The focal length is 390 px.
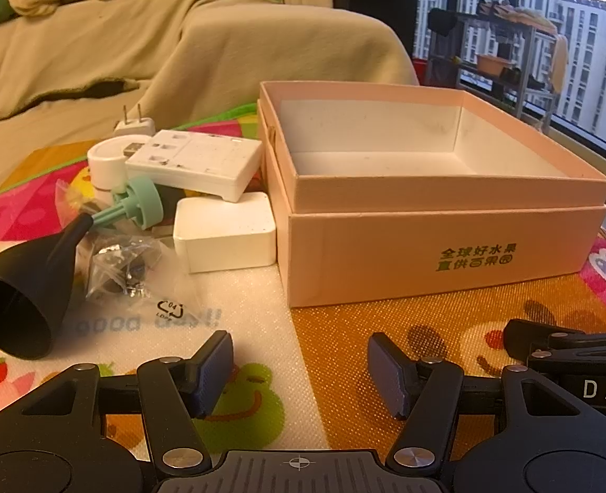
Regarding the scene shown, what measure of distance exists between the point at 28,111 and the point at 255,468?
1.05 meters

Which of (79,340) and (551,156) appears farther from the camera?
(551,156)

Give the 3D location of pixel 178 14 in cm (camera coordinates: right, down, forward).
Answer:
(-30.8, -58.0, 82.6)

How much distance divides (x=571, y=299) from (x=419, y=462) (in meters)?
0.20

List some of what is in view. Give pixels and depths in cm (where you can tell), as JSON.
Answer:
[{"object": "black rubber funnel", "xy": [21, 294]}, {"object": "beige-draped sofa", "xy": [49, 54], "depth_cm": 76.8}]

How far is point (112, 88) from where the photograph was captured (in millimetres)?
845

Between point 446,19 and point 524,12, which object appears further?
point 446,19

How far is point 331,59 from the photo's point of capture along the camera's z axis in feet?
1.39

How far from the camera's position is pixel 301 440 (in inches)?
5.19

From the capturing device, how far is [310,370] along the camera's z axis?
6.26 inches

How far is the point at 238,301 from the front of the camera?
192 millimetres

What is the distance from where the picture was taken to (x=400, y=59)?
43.6 cm

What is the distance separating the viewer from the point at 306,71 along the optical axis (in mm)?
425

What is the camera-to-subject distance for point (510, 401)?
0.243 feet

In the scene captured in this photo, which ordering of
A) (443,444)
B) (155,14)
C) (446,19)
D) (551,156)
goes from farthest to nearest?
(446,19)
(155,14)
(551,156)
(443,444)

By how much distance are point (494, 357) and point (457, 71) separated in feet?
9.21

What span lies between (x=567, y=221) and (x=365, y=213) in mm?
128

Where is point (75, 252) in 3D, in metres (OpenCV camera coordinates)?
(-0.114, 0.003, 0.175)
